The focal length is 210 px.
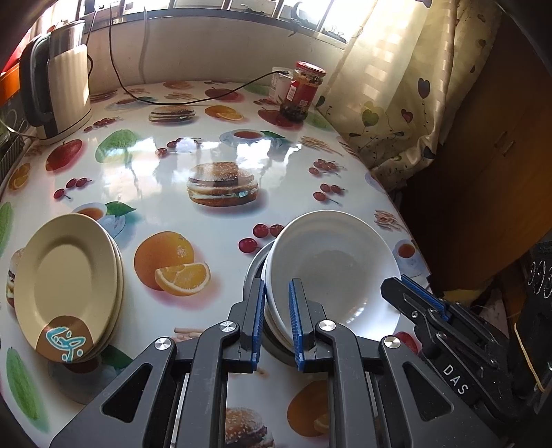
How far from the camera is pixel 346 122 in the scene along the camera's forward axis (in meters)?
0.530

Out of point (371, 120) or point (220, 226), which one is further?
point (371, 120)

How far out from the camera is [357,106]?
0.483m

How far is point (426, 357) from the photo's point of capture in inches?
3.06

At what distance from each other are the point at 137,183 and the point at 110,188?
0.039 m

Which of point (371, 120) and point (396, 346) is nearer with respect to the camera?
point (396, 346)

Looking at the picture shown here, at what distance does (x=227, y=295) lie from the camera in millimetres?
192

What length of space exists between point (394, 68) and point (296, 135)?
0.347 metres

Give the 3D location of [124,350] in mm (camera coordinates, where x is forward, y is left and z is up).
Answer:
(130, 134, -107)

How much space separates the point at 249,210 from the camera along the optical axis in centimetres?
25.4

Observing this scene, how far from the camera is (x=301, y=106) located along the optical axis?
0.396 metres

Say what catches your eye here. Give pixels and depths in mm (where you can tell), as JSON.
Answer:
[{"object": "grey metal dish", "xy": [254, 272]}, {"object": "red-lidded jar", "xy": [304, 93], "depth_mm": 370}, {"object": "electric kettle", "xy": [59, 86]}]

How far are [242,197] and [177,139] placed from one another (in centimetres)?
15.5

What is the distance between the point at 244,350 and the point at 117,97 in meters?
0.580

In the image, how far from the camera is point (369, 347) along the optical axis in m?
0.066

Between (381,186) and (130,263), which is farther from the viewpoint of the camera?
(381,186)

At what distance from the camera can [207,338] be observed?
0.069m

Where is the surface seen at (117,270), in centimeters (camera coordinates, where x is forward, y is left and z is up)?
(14.3, 13.5, -3.4)
